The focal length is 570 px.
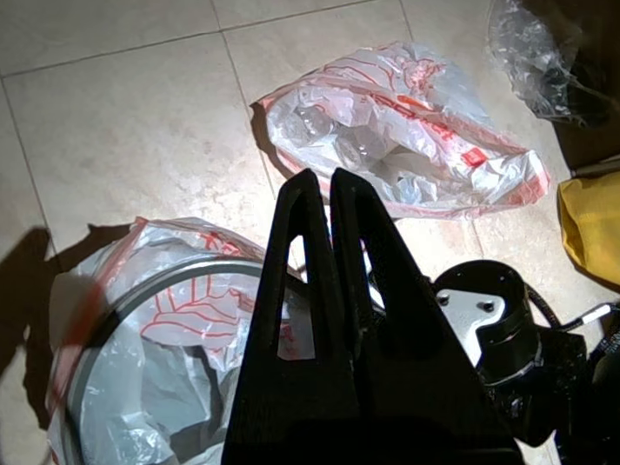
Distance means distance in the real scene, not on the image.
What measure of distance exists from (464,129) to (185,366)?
0.439 m

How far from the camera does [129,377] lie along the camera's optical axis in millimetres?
517

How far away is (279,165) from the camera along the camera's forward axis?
83.3cm

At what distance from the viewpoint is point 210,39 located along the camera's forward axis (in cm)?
81.0

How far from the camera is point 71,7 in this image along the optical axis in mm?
749

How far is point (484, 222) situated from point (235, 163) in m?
0.424

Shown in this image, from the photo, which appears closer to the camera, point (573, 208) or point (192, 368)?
point (192, 368)

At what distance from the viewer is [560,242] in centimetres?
98.1

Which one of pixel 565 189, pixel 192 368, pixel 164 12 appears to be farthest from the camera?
pixel 565 189

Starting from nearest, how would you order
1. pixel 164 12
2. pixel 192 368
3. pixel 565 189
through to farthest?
pixel 192 368, pixel 164 12, pixel 565 189

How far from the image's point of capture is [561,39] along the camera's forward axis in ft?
3.069

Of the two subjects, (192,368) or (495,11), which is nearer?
(192,368)

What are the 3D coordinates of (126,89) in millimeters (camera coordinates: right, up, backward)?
(-258, 201, -766)

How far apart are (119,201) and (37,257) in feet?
0.418

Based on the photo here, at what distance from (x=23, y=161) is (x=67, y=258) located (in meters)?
0.141

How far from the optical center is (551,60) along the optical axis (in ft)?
3.058

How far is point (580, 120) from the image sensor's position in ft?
3.174

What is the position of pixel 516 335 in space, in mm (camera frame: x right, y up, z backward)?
(119, -59, -338)

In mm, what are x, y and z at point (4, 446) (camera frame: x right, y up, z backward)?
(-383, -268, -687)

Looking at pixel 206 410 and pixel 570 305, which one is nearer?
pixel 206 410

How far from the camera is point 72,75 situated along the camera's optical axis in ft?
2.441

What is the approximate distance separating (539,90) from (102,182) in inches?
28.26

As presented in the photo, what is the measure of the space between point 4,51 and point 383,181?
21.44 inches
